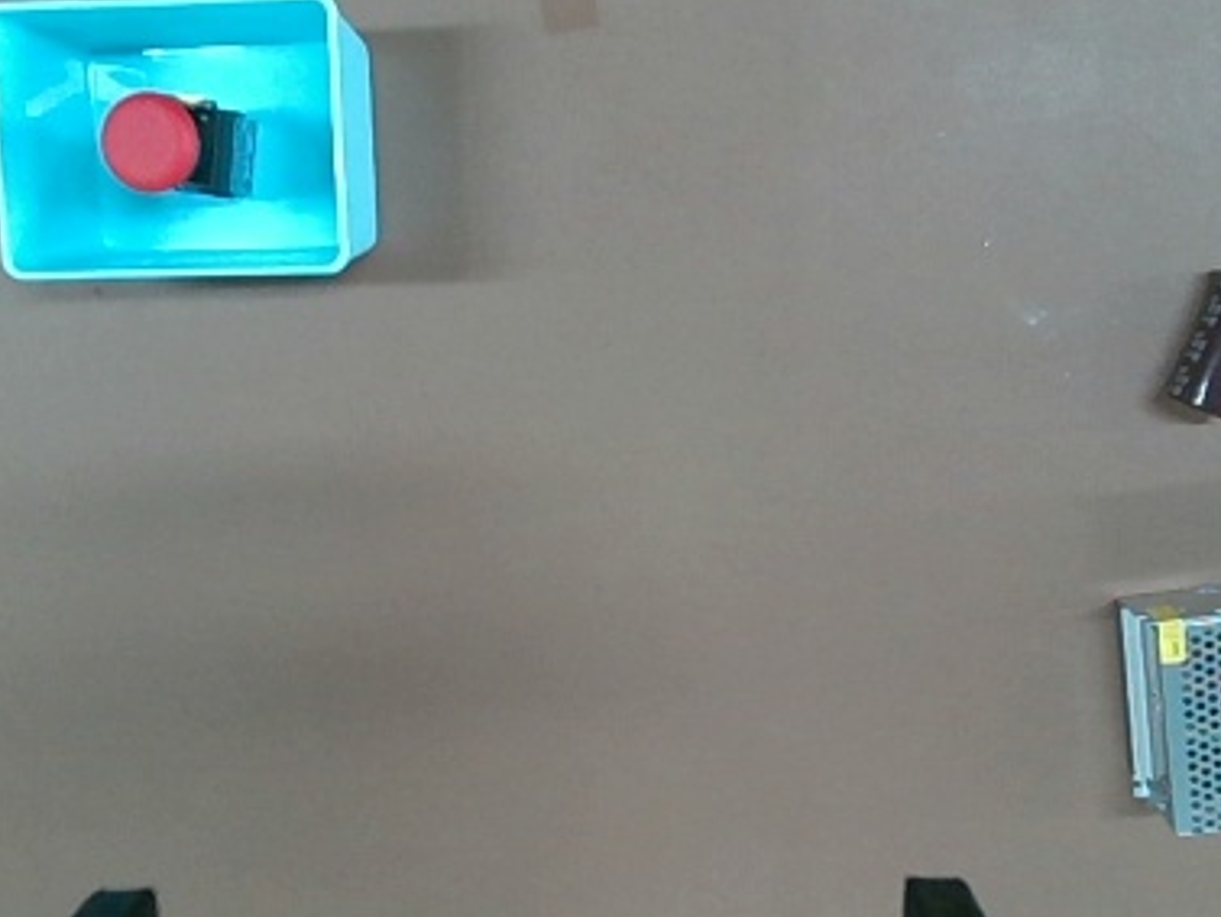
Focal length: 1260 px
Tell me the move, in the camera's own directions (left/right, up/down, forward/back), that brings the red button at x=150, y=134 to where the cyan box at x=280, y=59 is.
right 3.1 cm; up 5.0 cm; forward 7.0 cm
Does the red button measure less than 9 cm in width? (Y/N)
Y
